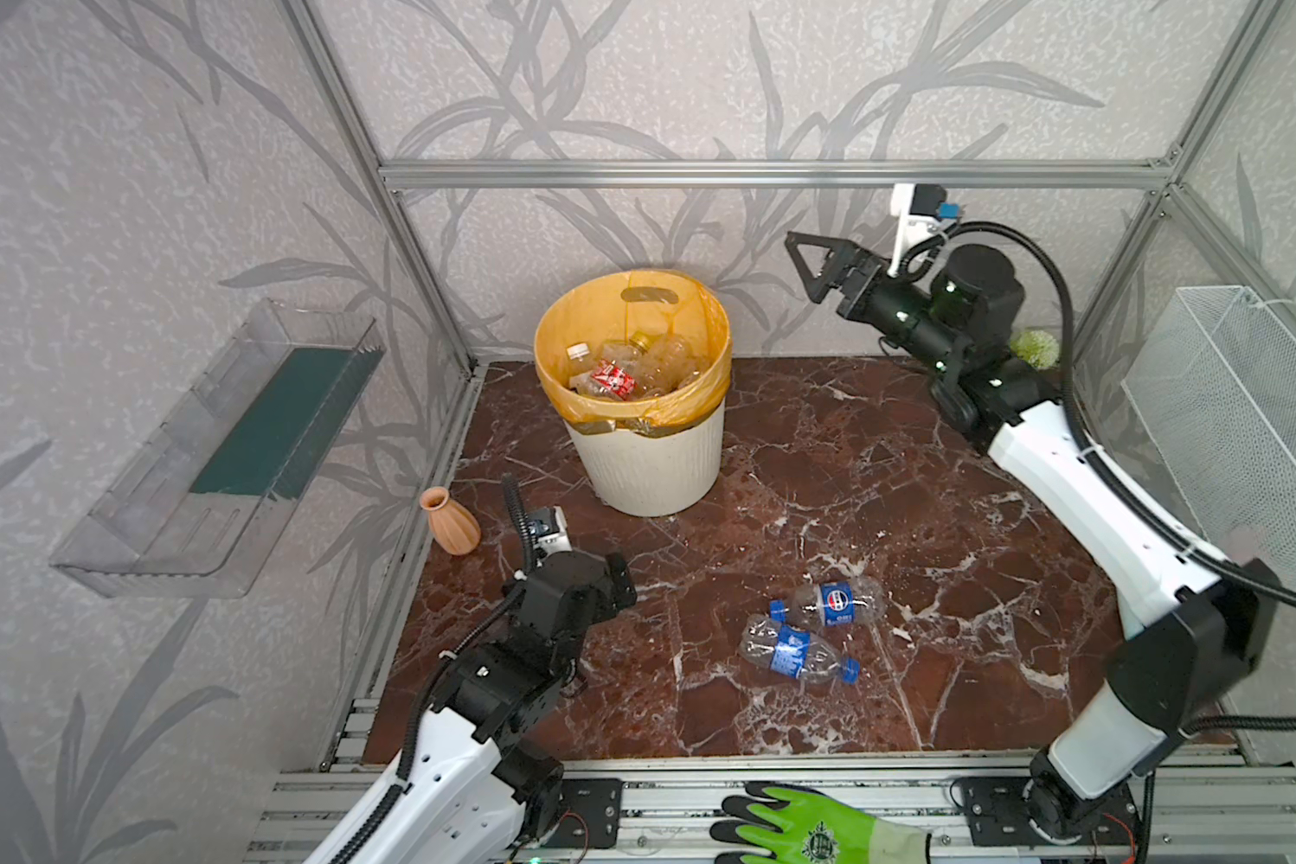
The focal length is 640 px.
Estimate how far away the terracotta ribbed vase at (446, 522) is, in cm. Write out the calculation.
Actual size ≈ 11.4 cm
Opposite edges: (419, 494), (474, 549)
Apparent size = √((474 − 419)² + (549 − 494)²) = 78 px
Distance from the camera = focal length × actual size / apparent size = 640 × 11.4 / 78 = 93.5 cm
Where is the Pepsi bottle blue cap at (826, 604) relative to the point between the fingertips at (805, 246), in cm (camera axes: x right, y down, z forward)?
4.7, 43.5, 18.6
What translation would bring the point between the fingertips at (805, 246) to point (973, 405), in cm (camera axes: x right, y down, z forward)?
13.4, 17.1, -12.1
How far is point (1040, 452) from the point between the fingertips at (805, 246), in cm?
31.7
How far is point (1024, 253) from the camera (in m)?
0.625
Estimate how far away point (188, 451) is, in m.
0.654
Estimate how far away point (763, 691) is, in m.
0.846
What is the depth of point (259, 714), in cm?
75.1
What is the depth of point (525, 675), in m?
0.554
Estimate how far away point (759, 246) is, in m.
1.085
